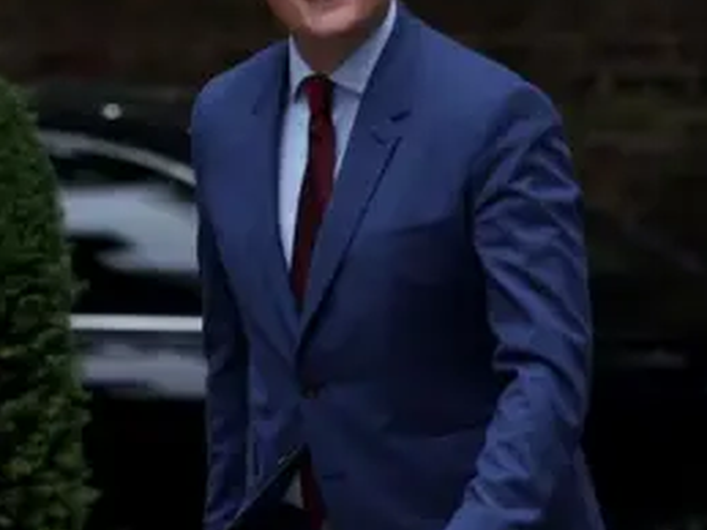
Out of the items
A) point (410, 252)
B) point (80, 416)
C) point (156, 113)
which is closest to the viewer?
point (410, 252)

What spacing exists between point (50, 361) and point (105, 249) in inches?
188

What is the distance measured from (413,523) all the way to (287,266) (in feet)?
1.10

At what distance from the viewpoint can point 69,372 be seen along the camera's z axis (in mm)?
15523

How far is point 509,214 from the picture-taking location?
9000 millimetres

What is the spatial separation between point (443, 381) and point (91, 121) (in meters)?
11.7

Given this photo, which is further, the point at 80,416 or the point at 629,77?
the point at 629,77

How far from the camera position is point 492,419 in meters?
9.08

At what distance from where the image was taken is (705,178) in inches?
1268

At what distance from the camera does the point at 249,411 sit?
31.4ft

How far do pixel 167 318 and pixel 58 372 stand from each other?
4.34 m

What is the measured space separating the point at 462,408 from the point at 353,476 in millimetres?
148

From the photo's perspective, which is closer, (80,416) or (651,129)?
(80,416)

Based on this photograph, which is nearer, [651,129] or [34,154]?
[34,154]

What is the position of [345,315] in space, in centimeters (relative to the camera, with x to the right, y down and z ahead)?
(-1, 6, 915)

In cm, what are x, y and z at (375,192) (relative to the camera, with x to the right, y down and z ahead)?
(2, -8, 910)

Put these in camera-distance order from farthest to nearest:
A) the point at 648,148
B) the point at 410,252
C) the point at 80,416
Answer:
the point at 648,148 → the point at 80,416 → the point at 410,252

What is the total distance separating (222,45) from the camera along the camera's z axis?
1284 inches

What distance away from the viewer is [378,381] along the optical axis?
9172mm

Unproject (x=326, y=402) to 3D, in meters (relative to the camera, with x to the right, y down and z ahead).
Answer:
(-0.03, 0.15, 9.21)

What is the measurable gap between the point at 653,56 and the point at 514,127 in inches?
915

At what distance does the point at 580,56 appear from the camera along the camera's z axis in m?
32.4

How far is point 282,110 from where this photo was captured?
30.7ft
